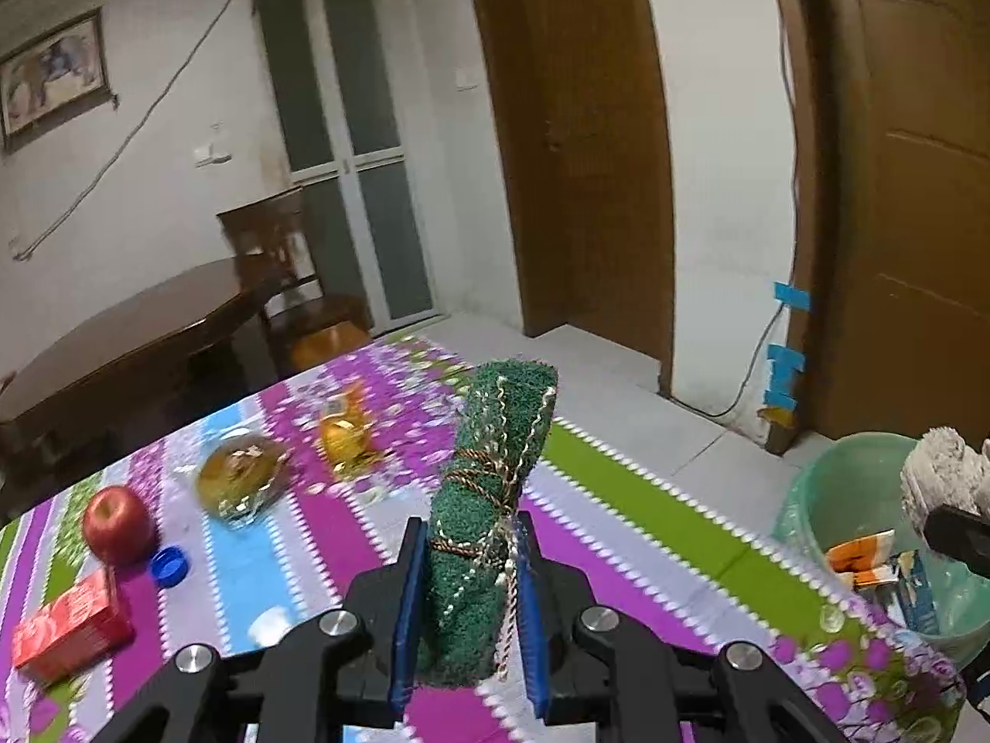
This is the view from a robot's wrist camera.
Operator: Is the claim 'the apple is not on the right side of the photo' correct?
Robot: Yes
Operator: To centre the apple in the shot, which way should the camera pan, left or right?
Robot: Left
